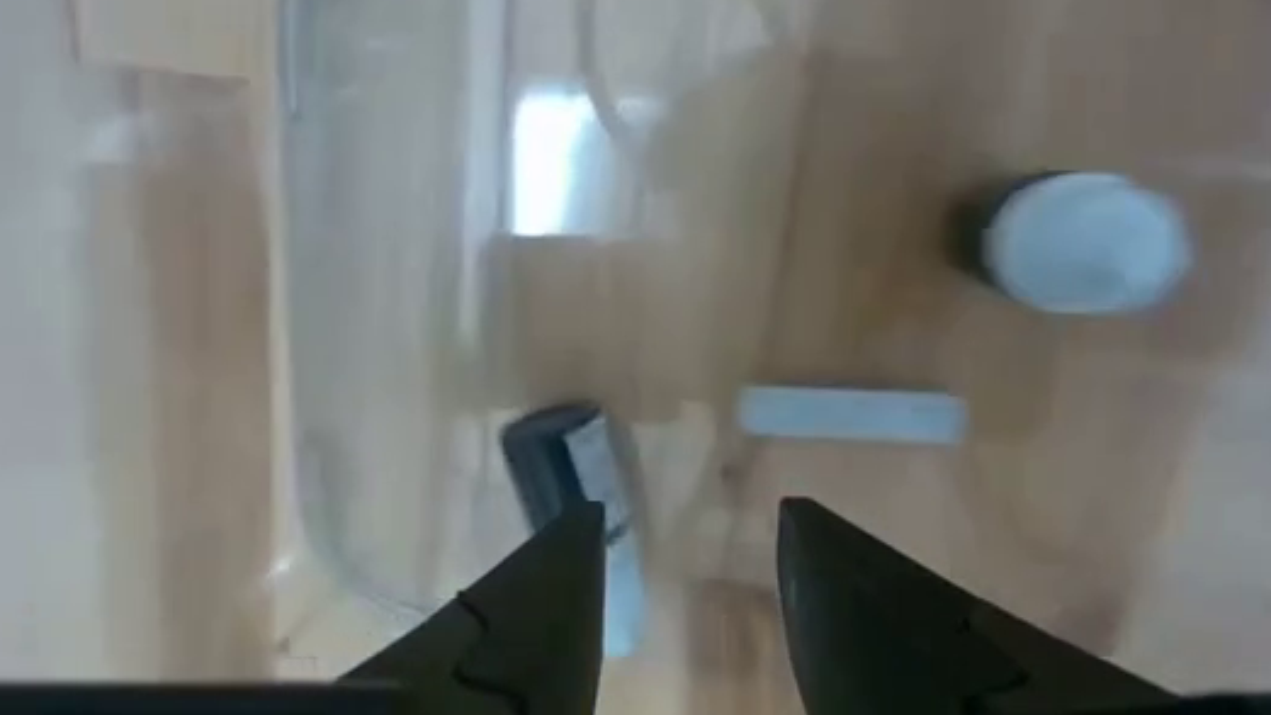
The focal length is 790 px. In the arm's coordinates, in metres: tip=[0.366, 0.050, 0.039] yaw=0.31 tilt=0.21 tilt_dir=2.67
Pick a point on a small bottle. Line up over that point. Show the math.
Small bottle: pixel (574, 465)
Going straight down, the gripper lands at: (714, 454)
Offset right in the image ≈ -0.024 m
Offset up in the image ≈ -0.001 m
Image right, in the arm's axes = (cos(yaw), sin(yaw)) = (cos(0.31), sin(0.31)) = (0.952, 0.305)
Image up, in the arm's axes = (-sin(yaw), cos(yaw)) = (-0.305, 0.952)
Move = offset right * image right + offset up * image up = -0.024 * (0.952, 0.305) + (-0.001) * (-0.305, 0.952) = (-0.023, -0.008) m
New position = tip + move = (0.366, 0.050) + (-0.023, -0.008) = (0.343, 0.042) m
Length of the move = sqrt((-0.023)^2 + (-0.008)^2) = 0.024 m
Lined up to begin with (within 0.02 m)? 0.024 >= 0.02, so no
